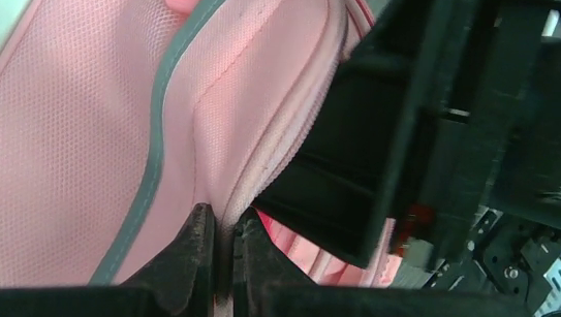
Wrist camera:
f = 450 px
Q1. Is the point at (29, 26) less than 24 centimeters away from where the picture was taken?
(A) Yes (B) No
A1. A

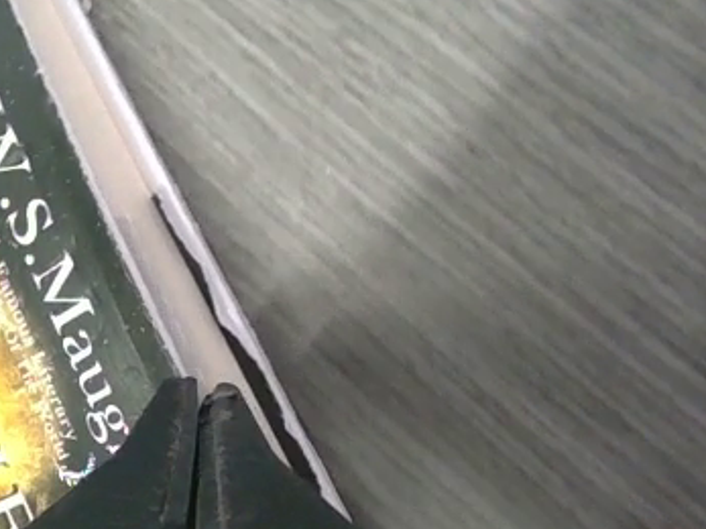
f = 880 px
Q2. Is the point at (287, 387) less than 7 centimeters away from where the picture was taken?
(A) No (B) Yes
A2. A

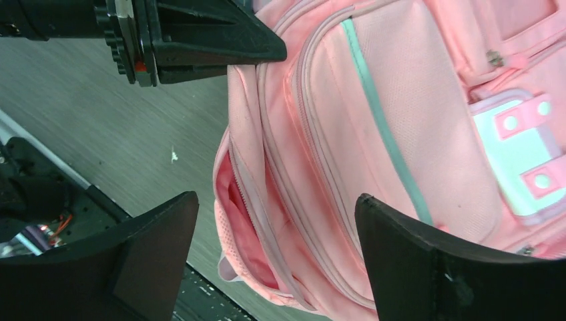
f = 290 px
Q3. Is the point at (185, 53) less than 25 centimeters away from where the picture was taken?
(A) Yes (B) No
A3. A

